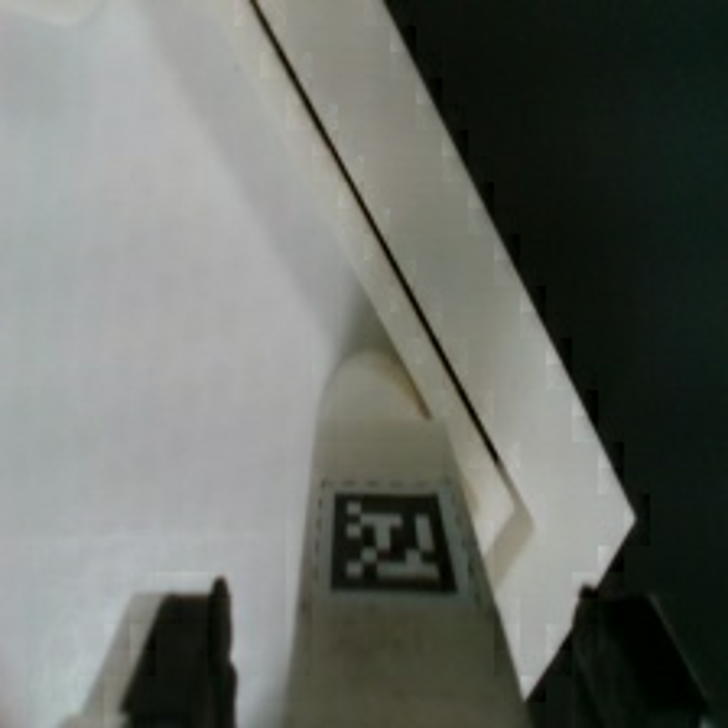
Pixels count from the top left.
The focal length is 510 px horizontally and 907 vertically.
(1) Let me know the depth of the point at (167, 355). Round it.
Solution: Close to 14 centimeters.
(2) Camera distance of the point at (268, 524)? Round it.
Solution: About 15 centimeters.
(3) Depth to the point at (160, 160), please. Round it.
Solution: That's 14 centimeters.
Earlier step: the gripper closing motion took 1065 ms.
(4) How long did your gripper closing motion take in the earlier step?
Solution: 1065 ms
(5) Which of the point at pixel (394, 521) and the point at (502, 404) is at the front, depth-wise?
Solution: It's the point at pixel (394, 521).
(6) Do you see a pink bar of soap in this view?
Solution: No, there isn't one.
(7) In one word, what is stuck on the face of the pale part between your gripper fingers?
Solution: Marker
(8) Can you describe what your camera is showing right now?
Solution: A pale part with a square black-and-white marker sits between two dark gripper fingers, near a whitish surface and a light-coloured edge piece with a thin dark gap, with a very dark area to the right.
